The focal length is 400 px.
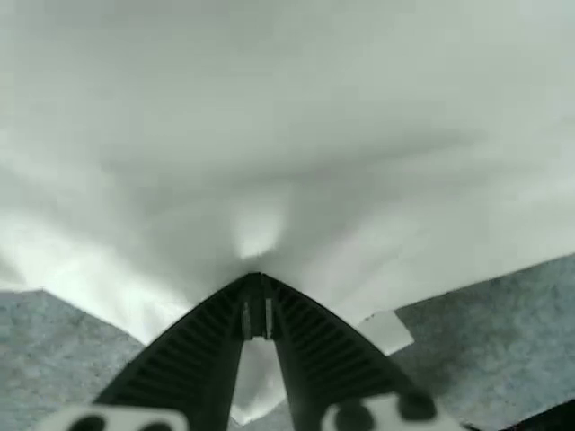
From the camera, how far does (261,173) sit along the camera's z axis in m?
0.131

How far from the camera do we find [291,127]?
0.123 m

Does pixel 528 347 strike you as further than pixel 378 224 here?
Yes

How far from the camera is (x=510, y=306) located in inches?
7.01

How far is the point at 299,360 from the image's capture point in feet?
0.306

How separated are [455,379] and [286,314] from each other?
13.8 cm

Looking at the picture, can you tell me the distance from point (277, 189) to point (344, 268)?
3.9cm

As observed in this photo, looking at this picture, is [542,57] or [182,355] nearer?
[182,355]

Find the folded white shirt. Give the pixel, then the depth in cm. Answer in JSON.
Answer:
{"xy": [287, 135], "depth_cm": 12.4}

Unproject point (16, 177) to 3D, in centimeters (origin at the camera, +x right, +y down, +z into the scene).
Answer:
(-8.1, -1.2, 12.3)

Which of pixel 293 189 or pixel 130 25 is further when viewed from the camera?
pixel 293 189

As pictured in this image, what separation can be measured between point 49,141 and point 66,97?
15 millimetres

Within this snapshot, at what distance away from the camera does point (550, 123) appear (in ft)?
0.424

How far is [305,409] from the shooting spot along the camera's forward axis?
84 millimetres

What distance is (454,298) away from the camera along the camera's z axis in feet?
0.564

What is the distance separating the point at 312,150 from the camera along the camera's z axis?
128 millimetres

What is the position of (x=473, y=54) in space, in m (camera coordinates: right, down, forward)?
(0.053, -0.046, 0.115)

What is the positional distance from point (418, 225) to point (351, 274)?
3.0 cm
